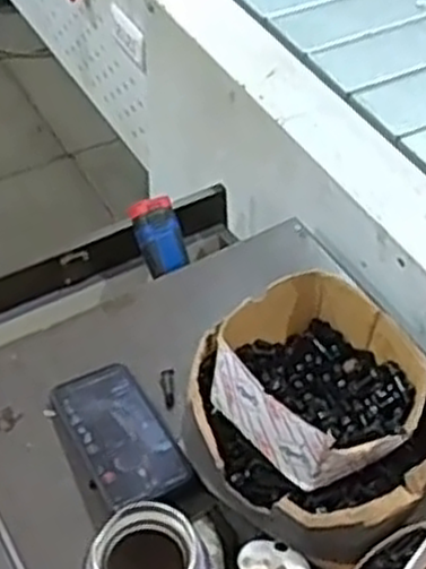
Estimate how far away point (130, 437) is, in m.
0.798
